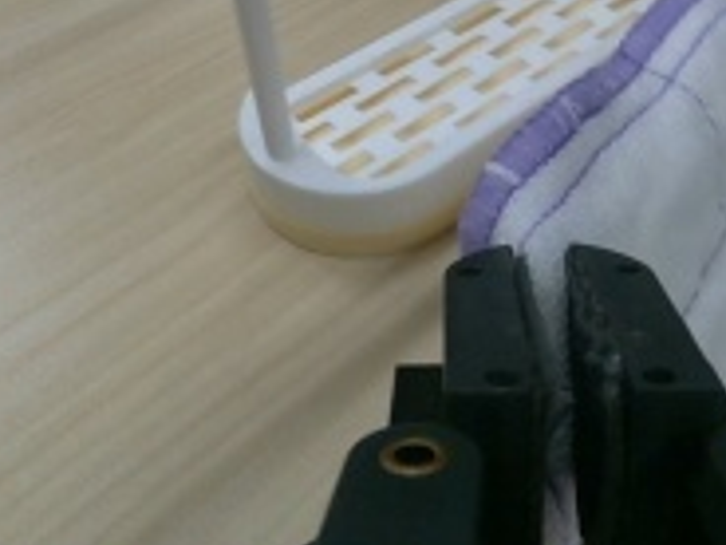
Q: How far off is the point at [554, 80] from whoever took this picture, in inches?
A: 9.5 inches.
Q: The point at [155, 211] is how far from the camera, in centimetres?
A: 25.3 centimetres.
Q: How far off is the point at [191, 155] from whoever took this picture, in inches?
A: 10.5 inches.
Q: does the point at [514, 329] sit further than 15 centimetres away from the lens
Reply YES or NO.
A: NO.
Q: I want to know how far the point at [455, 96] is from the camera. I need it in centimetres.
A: 25.6 centimetres.
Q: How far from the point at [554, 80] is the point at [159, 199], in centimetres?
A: 11.9 centimetres.
